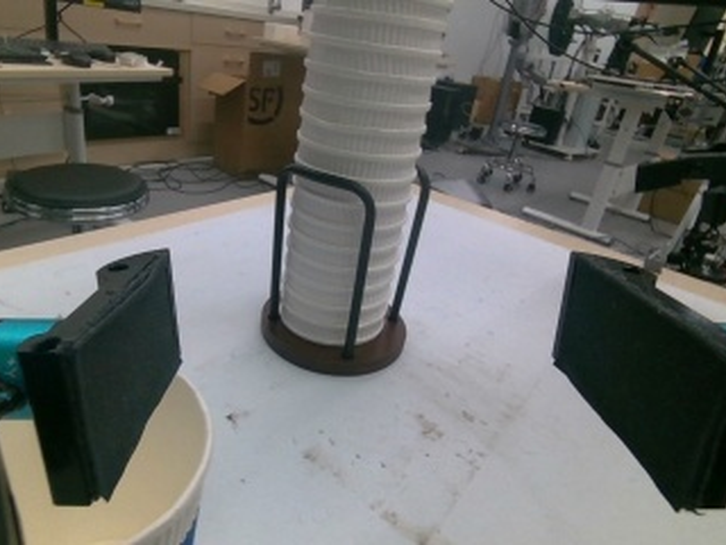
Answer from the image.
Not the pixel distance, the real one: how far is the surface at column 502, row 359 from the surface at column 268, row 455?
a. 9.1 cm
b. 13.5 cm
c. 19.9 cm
c
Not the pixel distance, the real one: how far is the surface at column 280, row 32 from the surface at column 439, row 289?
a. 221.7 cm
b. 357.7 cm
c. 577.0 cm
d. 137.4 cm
a
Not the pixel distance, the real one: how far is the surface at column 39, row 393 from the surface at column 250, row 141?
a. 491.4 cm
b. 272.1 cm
b
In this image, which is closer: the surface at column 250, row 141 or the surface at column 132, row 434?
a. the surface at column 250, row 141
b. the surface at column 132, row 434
b
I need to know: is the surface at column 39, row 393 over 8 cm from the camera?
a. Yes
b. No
b
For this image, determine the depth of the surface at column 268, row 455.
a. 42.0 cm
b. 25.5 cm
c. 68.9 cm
b
